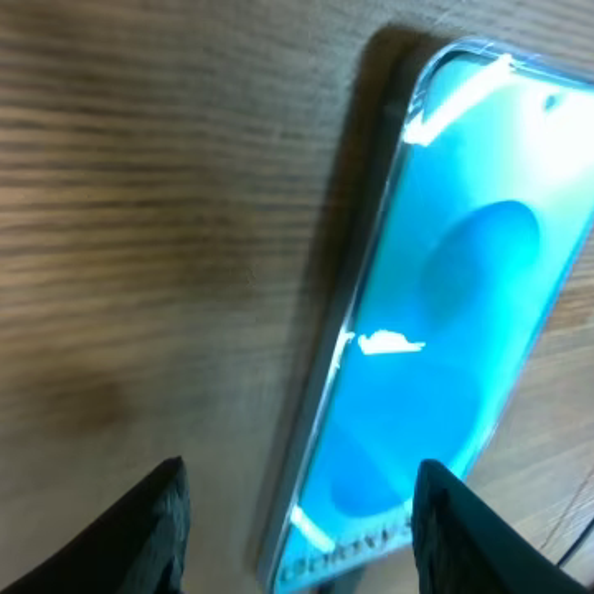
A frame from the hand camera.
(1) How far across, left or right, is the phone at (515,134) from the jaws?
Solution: About 1.6 inches to the right, I think.
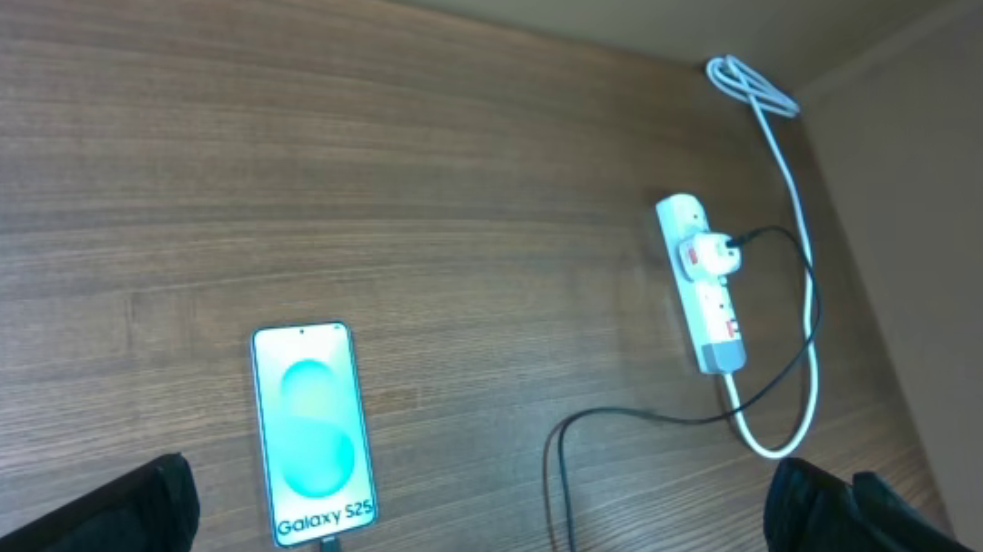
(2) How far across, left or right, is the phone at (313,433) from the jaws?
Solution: About 4.8 inches to the left, I think.
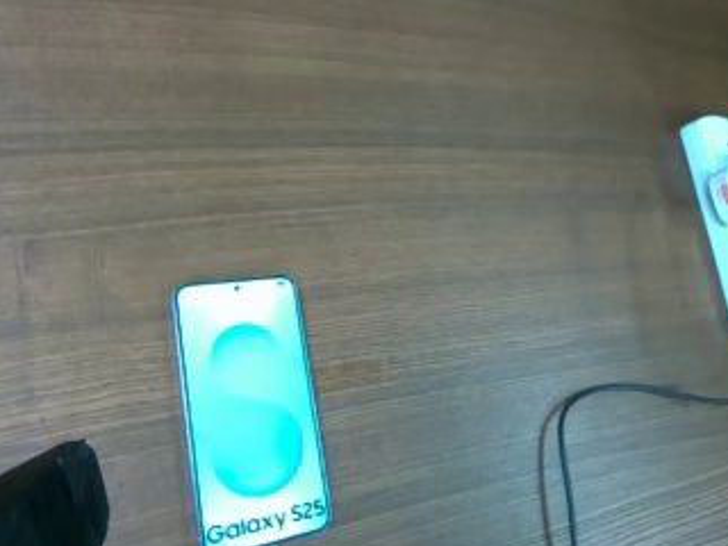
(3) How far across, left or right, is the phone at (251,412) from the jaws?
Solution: About 4.8 inches to the left, I think.
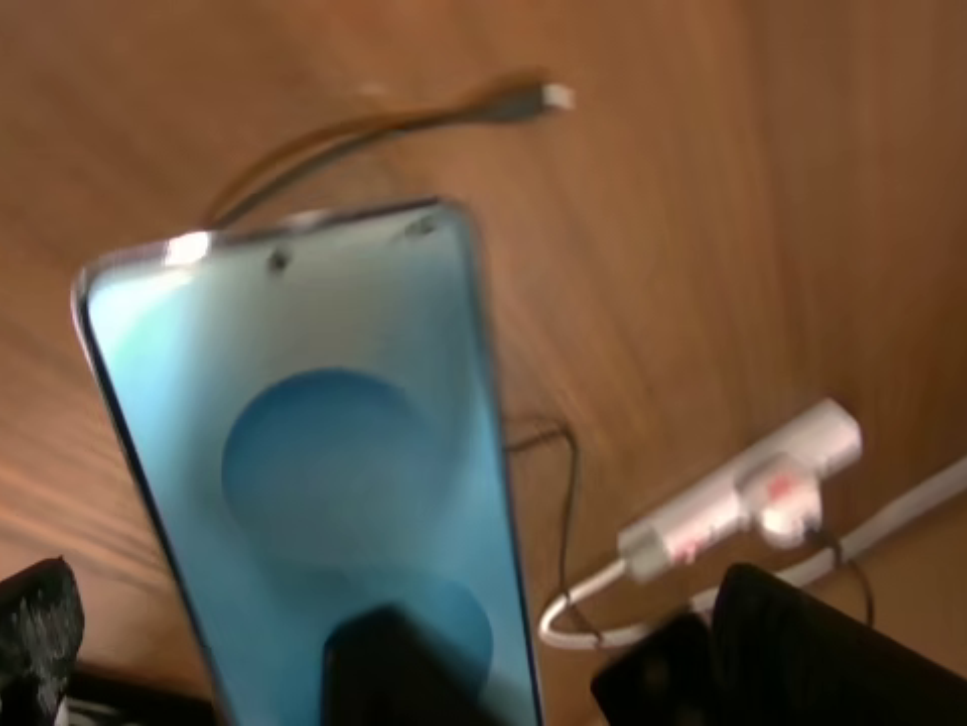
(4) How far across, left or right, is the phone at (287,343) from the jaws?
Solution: About 0.8 inches to the left, I think.
